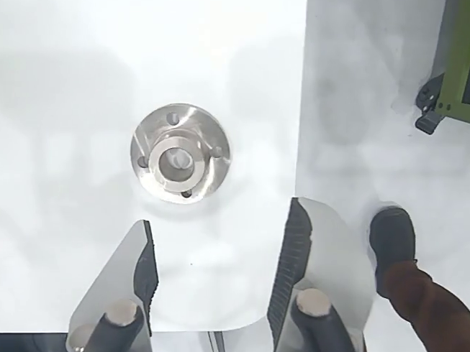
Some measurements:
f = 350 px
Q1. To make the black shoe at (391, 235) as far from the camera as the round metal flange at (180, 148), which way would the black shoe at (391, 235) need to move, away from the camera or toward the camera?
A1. toward the camera

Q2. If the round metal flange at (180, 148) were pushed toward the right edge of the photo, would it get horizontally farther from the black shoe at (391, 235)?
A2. no

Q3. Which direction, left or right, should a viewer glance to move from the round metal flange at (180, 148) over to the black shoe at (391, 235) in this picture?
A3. right

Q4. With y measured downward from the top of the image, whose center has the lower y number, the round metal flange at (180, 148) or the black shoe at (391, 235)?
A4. the round metal flange

